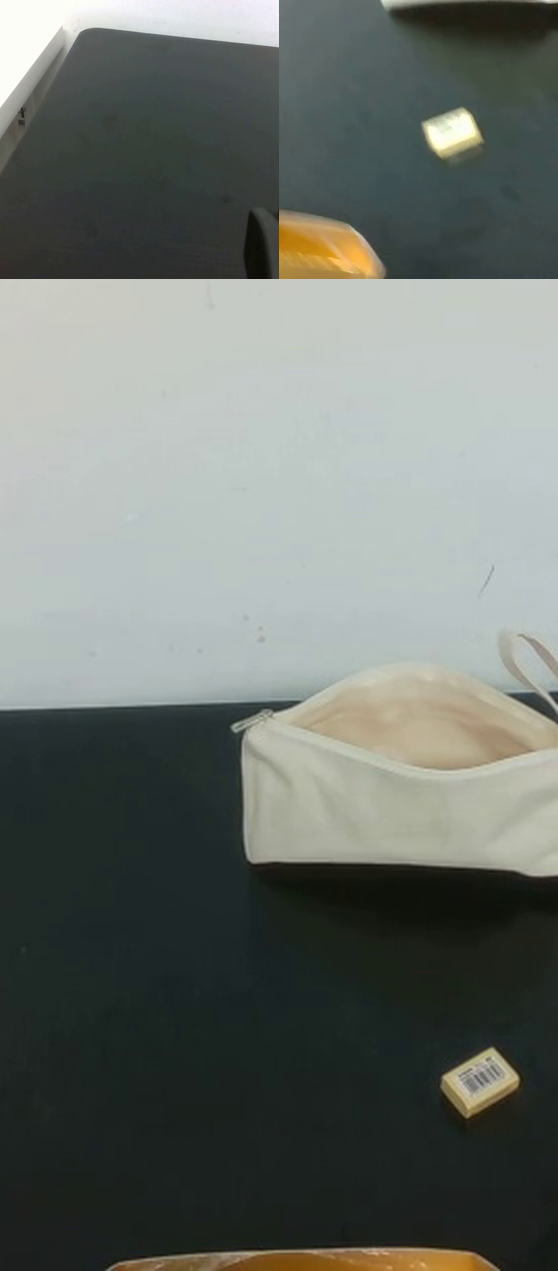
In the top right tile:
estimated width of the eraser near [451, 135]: 3.8 cm
